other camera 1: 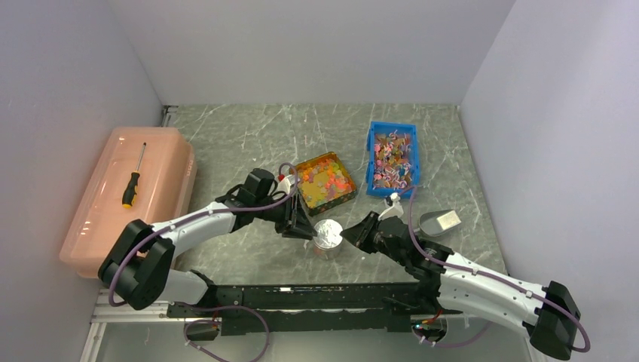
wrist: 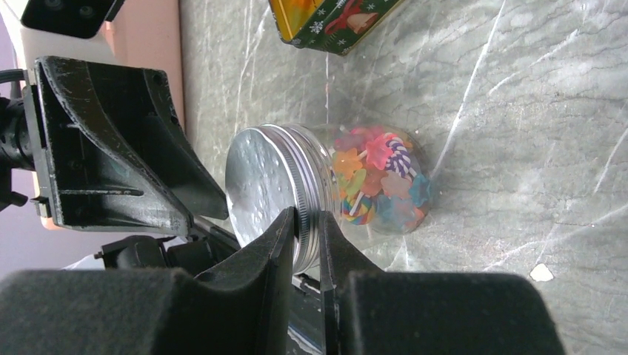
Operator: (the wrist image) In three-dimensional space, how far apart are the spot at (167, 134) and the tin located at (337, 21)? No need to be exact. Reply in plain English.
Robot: Straight line: 139 mm.
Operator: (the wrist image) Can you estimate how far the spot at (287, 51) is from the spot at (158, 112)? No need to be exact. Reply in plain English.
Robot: 154 mm or so.
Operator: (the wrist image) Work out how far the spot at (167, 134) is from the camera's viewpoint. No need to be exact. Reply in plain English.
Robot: The camera is 218 mm from the spot at (167, 134).
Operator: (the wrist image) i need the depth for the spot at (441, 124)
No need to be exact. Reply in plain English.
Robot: Around 205 mm.
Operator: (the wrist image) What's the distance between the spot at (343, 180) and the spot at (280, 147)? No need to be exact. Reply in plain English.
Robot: I'd say 39 mm.
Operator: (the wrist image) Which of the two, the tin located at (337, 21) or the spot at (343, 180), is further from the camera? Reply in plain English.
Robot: The tin located at (337, 21), it's more distant.
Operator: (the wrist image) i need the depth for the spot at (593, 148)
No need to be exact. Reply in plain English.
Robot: Roughly 148 mm from the viewpoint.
